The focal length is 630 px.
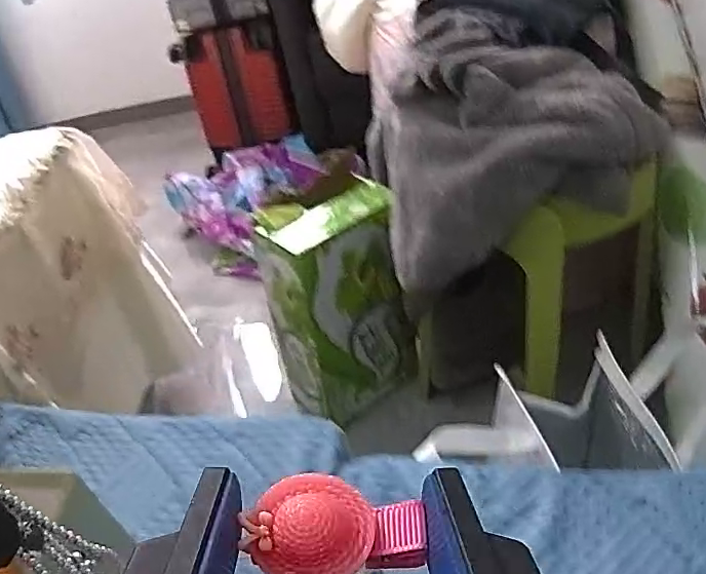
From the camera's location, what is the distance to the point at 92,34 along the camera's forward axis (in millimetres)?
2113

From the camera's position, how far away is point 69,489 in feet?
1.058

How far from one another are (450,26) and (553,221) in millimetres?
302

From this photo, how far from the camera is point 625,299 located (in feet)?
2.608

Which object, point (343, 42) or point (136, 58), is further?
point (136, 58)

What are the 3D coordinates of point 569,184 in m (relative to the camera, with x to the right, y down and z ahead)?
(0.212, -0.102, 0.590)

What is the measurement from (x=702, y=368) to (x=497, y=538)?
656 millimetres

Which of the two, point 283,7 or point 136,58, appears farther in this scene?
point 136,58

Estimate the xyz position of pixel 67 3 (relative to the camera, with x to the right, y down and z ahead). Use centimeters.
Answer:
(-105.2, -107.9, 202.2)

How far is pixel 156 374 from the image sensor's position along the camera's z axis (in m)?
0.957

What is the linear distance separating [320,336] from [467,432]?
347mm

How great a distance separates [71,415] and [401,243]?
42.2cm

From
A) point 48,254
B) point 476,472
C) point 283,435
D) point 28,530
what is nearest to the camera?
point 28,530

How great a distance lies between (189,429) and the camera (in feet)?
1.614

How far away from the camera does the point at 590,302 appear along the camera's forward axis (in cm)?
74.4

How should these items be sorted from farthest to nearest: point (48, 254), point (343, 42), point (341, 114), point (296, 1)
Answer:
point (341, 114)
point (296, 1)
point (343, 42)
point (48, 254)

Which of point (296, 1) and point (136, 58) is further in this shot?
point (136, 58)

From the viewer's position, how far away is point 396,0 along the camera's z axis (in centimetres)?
91.1

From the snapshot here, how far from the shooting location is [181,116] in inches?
88.77

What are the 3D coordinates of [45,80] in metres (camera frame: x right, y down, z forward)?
(-1.223, -0.848, 2.231)

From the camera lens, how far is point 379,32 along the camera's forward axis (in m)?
0.993

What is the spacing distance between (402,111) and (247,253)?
2.297 ft

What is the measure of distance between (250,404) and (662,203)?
2.450 feet
